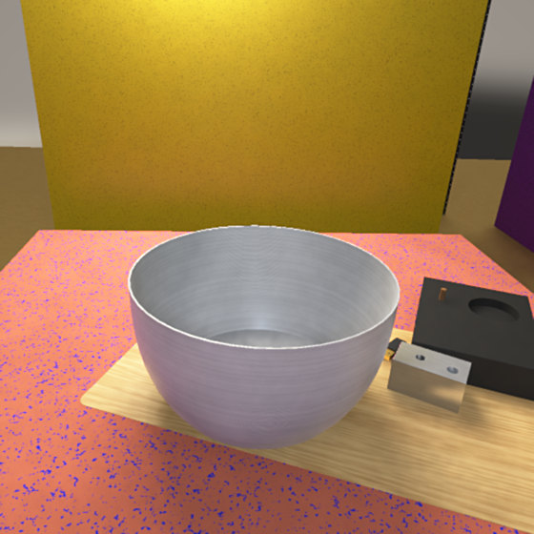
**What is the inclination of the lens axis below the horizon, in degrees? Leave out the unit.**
25

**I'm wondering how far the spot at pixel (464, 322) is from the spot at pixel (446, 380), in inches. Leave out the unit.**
4.1

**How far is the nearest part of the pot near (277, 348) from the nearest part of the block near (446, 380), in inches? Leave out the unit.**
0.8

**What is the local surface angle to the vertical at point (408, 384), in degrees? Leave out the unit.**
0

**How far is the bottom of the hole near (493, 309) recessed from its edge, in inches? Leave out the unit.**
0.4

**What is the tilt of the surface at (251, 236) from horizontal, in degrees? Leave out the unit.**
89

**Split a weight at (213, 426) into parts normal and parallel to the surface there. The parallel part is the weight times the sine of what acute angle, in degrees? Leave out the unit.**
68

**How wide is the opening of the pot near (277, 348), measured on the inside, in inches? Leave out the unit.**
8.6

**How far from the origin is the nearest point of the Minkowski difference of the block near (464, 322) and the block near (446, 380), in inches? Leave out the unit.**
0.2

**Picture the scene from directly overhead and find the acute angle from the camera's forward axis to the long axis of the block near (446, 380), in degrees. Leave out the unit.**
63

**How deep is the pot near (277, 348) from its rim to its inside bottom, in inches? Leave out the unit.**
4.3

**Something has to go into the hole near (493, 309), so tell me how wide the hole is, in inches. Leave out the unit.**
2.1

